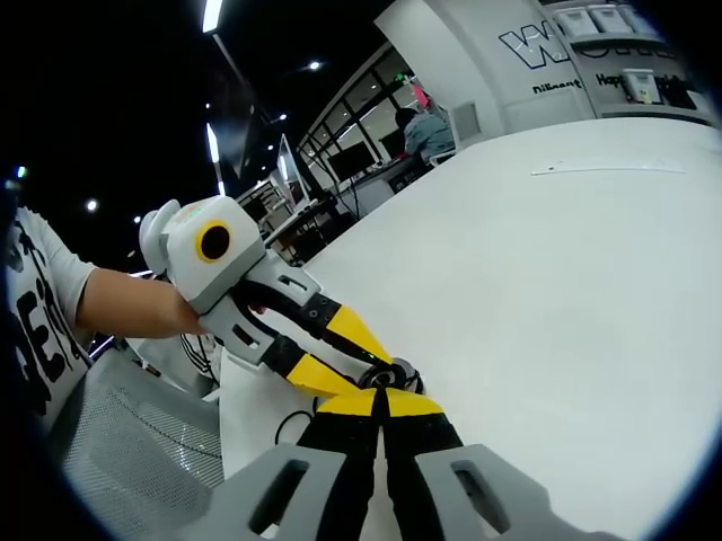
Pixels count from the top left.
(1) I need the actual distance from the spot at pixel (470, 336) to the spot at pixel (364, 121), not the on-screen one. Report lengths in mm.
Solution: 4046
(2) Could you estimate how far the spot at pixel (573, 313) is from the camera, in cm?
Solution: 10.9
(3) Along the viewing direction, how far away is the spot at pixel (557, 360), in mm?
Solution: 96
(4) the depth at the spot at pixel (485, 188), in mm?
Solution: 363
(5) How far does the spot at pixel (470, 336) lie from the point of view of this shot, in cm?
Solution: 14.9
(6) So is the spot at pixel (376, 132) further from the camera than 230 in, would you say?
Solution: no
